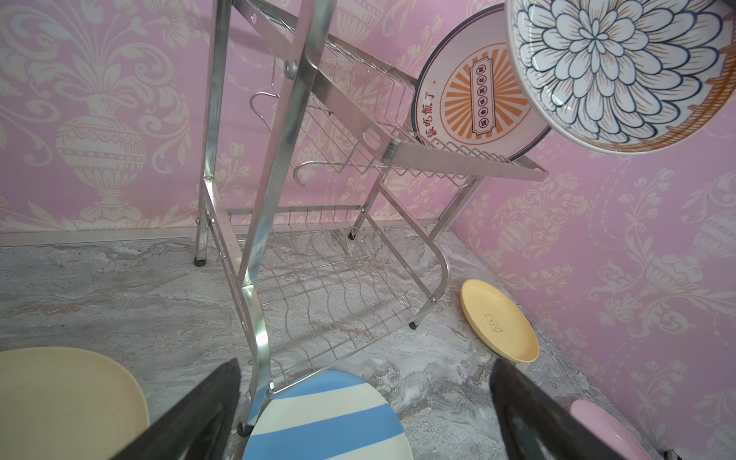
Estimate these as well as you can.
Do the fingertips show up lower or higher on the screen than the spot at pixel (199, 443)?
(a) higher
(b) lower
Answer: a
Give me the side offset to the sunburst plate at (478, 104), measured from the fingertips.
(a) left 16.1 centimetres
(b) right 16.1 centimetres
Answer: b
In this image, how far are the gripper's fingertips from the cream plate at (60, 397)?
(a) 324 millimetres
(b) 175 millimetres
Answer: a
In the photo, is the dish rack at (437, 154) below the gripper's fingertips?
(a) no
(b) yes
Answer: a
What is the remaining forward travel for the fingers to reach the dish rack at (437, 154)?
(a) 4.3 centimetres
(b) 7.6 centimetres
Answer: b
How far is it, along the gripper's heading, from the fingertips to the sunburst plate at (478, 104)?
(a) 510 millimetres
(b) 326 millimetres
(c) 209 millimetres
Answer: b
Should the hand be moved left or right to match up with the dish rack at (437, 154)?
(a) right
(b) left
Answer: a
